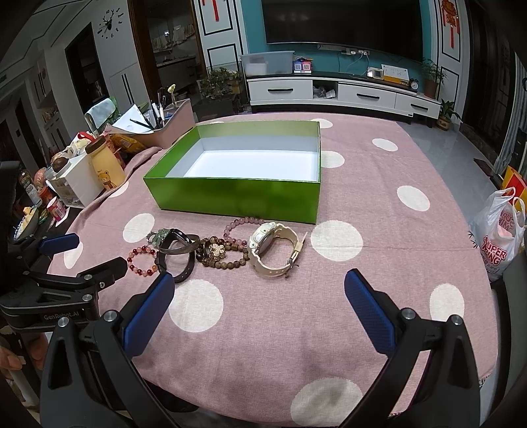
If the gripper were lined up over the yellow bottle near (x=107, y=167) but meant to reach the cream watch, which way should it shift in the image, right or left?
Right

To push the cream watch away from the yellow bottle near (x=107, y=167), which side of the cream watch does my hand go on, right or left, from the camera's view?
Left

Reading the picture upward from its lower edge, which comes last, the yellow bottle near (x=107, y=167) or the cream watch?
The yellow bottle

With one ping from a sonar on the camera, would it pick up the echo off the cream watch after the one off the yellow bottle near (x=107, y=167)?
No

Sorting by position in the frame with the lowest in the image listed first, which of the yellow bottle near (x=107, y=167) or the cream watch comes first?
The cream watch

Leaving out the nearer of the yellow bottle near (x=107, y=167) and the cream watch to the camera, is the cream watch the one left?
No

